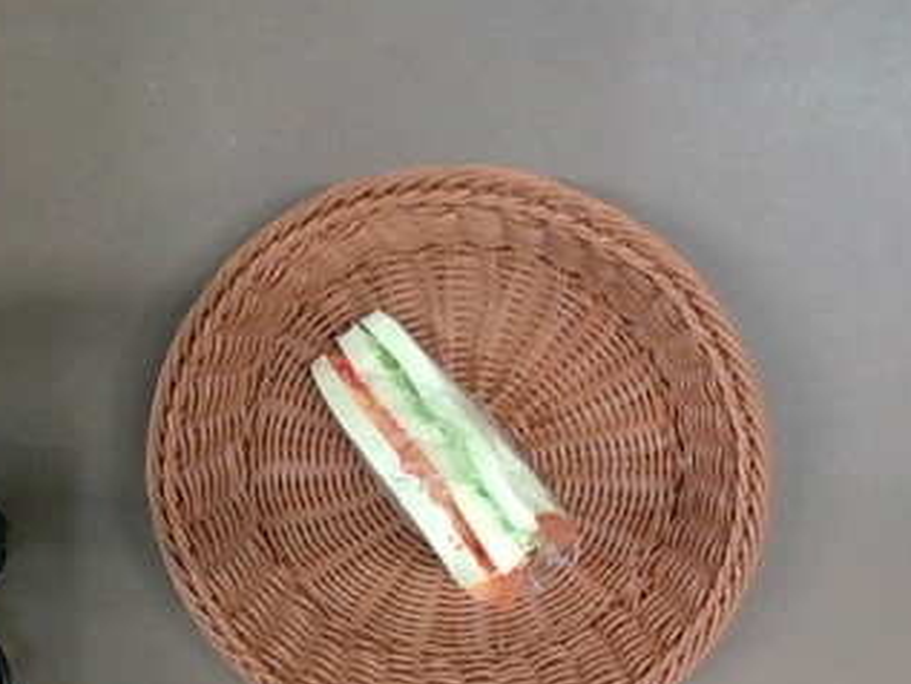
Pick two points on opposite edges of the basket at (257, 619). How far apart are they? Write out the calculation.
Actual span ≈ 29.0 cm
Edge pixels: (148, 465), (768, 465)
Span in the image = 768 − 148 = 620 px
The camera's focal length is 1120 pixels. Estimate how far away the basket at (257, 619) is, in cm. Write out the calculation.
Depth = focal length × actual span ÷ span in the image = 1120 × 29.0 ÷ 620 = 52.4 cm
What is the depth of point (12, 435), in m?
0.577
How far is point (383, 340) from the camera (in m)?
0.512
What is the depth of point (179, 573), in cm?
54.0
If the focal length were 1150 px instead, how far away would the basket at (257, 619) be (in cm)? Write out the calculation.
Depth = focal length × actual span ÷ span in the image = 1150 × 29.0 ÷ 620 = 53.8 cm
